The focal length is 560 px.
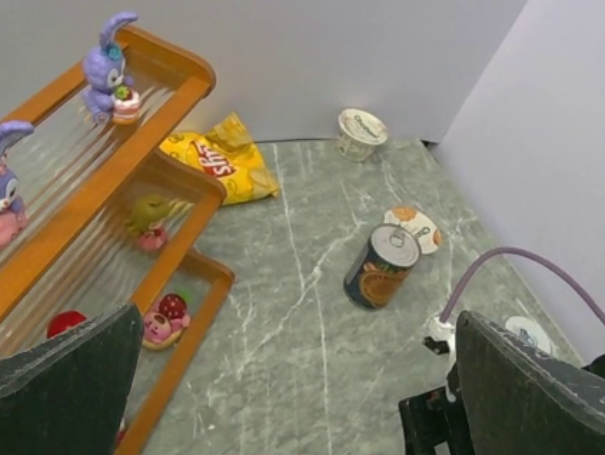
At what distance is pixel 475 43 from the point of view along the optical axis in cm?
97.3

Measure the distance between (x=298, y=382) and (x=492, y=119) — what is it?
0.630m

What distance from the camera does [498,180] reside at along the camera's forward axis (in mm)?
1037

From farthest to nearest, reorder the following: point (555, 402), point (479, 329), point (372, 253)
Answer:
1. point (372, 253)
2. point (479, 329)
3. point (555, 402)

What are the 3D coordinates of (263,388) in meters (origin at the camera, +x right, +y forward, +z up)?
(-0.046, 0.672, -0.195)

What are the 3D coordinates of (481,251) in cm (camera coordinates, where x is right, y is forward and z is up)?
(31.1, 96.5, -4.2)

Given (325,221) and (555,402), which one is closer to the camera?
(555,402)

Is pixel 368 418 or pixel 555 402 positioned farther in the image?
pixel 368 418

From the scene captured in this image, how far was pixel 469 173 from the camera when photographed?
3.598ft

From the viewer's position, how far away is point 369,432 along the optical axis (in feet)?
2.209

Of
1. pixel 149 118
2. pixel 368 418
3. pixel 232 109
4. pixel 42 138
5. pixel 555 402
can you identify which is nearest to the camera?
pixel 555 402

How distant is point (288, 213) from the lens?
0.881 meters

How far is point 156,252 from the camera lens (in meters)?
0.569

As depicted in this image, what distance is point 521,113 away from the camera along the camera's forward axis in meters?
0.975

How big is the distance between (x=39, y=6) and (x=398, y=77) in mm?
570

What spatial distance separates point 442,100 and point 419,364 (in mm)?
536

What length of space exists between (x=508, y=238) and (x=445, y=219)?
139 millimetres

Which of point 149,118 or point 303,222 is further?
point 303,222

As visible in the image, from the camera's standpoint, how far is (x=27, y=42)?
26.86 inches

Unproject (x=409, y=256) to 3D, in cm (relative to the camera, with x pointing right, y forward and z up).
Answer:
(14.3, 74.4, -4.0)

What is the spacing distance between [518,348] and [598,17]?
0.893 m

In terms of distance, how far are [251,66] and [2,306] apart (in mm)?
595

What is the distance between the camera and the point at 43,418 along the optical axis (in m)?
0.098
